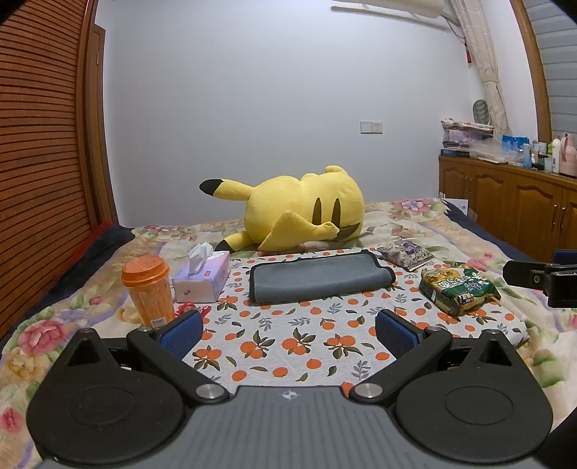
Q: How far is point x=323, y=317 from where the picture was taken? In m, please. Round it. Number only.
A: 0.46
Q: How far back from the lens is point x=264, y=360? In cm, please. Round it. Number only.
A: 36
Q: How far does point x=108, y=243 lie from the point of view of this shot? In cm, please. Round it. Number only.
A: 78
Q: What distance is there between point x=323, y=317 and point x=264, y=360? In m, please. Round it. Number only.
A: 0.14
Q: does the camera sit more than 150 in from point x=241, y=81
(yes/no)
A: no
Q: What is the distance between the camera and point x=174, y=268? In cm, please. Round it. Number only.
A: 74
